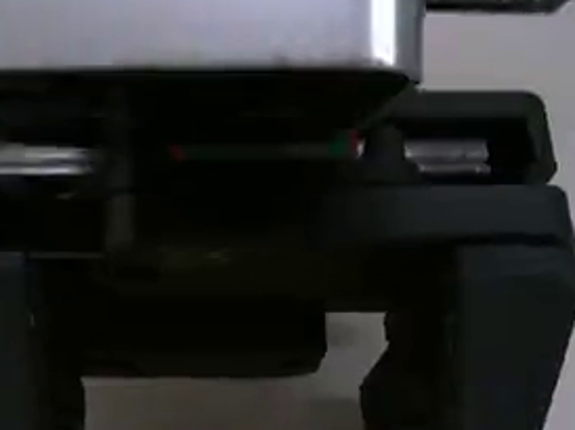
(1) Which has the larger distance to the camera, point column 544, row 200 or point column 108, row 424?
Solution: point column 108, row 424
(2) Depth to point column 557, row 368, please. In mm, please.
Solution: 124
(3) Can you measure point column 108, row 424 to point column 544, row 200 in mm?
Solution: 107
